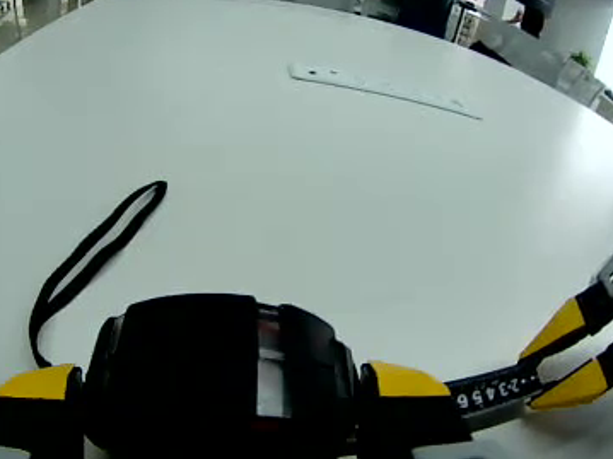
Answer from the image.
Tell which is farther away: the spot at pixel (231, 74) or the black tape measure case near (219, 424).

The spot at pixel (231, 74).

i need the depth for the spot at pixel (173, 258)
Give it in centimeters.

19.0 cm.

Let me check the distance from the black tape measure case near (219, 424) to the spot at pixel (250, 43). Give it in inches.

21.1 in.

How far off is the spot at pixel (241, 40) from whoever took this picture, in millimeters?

496 mm.

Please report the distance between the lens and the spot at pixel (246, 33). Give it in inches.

20.9 in.

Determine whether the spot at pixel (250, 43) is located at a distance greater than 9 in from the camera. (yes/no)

Yes.

